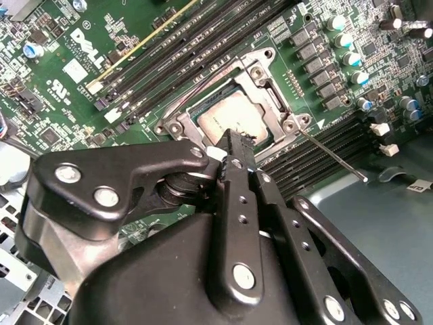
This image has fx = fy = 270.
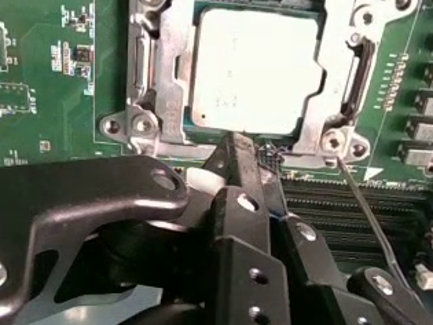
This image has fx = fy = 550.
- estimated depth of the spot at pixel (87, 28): 18.5 centimetres
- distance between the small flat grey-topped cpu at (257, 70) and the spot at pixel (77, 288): 10.8 centimetres
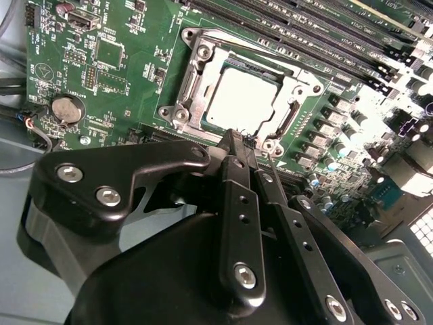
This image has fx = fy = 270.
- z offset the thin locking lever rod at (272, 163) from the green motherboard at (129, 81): 3.0 centimetres
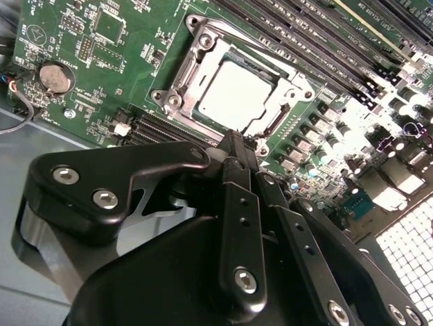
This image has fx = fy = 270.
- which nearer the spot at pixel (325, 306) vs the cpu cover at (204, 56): the spot at pixel (325, 306)
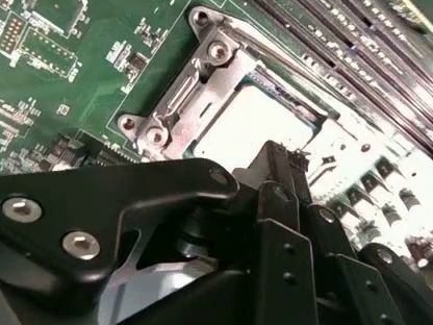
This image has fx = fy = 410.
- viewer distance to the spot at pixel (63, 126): 19.0 centimetres
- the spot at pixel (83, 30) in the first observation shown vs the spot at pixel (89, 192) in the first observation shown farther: the spot at pixel (83, 30) in the first observation shown
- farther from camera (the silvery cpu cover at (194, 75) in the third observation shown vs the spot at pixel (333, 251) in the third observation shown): the silvery cpu cover at (194, 75) in the third observation shown
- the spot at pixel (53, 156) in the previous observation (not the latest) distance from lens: 7.7 centimetres
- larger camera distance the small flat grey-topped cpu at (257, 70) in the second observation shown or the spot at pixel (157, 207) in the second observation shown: the small flat grey-topped cpu at (257, 70) in the second observation shown
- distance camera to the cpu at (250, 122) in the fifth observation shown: 17.8 centimetres
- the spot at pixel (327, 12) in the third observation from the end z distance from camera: 15.9 centimetres
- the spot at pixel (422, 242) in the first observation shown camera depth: 15.3 centimetres
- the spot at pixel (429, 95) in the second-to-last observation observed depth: 19.9 centimetres
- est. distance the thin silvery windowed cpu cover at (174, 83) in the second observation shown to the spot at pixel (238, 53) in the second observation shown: 2.4 centimetres
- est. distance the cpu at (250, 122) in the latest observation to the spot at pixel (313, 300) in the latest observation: 11.0 centimetres
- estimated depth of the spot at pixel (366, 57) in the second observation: 18.8 centimetres
